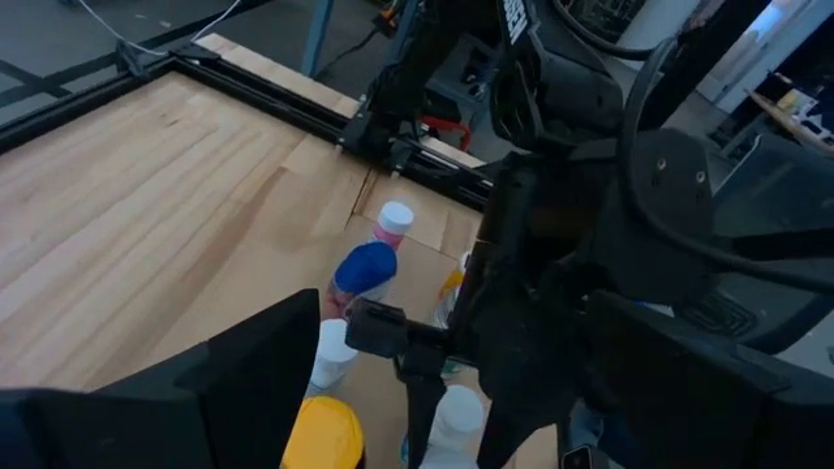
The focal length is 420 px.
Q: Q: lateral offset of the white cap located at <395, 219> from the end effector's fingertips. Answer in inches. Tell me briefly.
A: Estimate: 1.5 inches to the left.
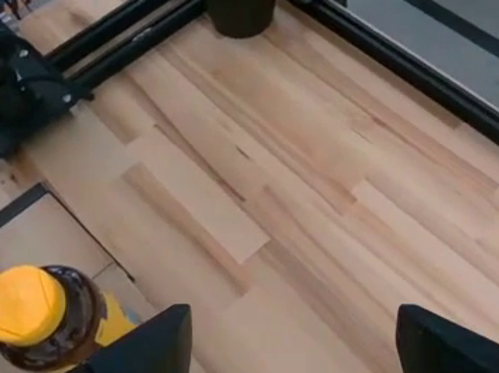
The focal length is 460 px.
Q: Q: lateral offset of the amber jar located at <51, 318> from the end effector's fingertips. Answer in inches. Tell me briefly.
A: Estimate: 5.3 inches to the left.
